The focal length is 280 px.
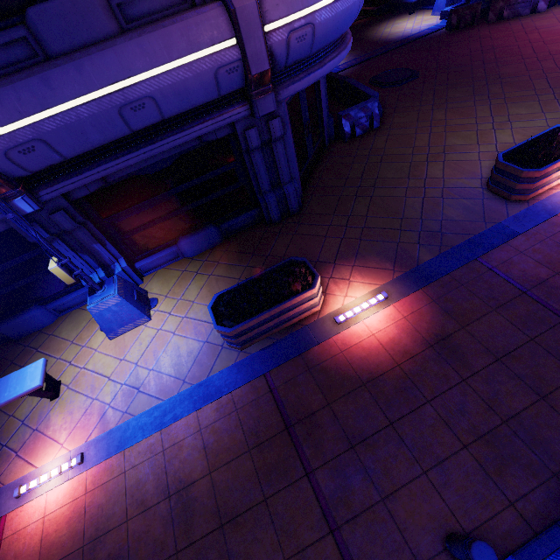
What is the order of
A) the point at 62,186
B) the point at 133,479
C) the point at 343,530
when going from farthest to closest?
the point at 62,186
the point at 133,479
the point at 343,530

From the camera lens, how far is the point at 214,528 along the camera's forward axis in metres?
4.04

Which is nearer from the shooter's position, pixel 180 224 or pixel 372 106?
pixel 180 224

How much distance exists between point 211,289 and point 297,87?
487 cm

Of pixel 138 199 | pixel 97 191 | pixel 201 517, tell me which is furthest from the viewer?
pixel 138 199

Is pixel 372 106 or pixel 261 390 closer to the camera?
pixel 261 390

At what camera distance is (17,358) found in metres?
7.02

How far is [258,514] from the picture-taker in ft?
13.2

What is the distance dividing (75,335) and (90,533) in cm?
433

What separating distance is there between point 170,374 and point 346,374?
3.55 m

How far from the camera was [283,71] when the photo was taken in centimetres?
558

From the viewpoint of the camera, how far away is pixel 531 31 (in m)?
12.9

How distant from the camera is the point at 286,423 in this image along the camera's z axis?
470 cm

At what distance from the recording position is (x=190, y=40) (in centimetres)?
437

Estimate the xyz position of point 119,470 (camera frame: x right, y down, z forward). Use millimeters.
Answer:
(-2766, 3279, 4824)

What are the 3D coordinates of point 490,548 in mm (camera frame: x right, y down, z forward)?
(1982, 2525, 2637)

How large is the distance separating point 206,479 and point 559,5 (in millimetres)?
24857

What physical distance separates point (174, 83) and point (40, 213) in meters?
3.82

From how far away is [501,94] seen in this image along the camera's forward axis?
9.93 meters

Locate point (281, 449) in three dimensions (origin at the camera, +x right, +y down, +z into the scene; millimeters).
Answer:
(21, 2712, 4484)

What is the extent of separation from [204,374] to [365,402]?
309 centimetres

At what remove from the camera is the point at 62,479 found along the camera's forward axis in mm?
4918

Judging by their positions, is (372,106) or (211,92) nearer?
(211,92)
